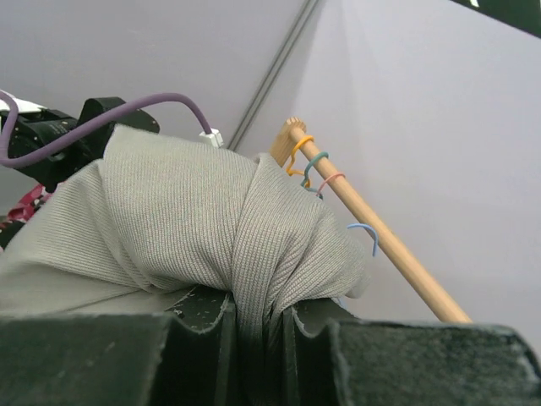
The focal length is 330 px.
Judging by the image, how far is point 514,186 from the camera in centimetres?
63.2

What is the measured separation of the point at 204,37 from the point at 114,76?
25.4 centimetres

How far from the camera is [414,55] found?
30.07 inches

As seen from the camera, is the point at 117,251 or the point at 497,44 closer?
the point at 117,251

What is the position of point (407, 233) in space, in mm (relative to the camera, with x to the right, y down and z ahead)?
(319, 66, 771)

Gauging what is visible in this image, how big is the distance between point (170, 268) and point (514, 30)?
2.687ft

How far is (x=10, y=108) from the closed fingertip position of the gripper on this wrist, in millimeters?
361

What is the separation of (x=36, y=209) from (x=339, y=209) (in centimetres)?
68.5

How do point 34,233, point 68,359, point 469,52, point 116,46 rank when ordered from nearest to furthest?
point 68,359 < point 34,233 < point 469,52 < point 116,46

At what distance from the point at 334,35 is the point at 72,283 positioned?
98.1 centimetres

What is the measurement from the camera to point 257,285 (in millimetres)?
84

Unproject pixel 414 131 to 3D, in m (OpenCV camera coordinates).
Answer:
(0.334, -0.172, 0.763)

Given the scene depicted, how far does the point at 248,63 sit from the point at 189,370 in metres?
1.069

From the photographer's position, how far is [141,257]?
93mm

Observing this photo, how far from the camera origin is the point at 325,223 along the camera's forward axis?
0.325 ft

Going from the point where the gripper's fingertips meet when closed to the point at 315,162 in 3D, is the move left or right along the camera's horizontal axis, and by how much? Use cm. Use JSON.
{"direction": "right", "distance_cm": 8.2}

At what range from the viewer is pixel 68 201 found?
107mm

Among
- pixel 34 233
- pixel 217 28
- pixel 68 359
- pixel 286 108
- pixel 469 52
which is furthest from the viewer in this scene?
pixel 286 108

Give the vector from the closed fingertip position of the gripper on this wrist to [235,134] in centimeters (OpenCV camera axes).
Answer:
(-11.8, -27.0, 100.8)

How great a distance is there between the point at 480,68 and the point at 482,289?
453 mm

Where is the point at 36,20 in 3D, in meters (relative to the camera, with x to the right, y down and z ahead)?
(-0.474, -0.375, 0.665)

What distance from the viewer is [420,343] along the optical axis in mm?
33

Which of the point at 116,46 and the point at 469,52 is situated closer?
the point at 469,52

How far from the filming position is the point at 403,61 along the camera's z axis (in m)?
0.782

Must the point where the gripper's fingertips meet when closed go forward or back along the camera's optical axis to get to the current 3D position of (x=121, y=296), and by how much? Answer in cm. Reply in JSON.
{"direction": "back", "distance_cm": 3.9}

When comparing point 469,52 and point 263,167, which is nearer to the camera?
point 263,167

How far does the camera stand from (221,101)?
40.99 inches
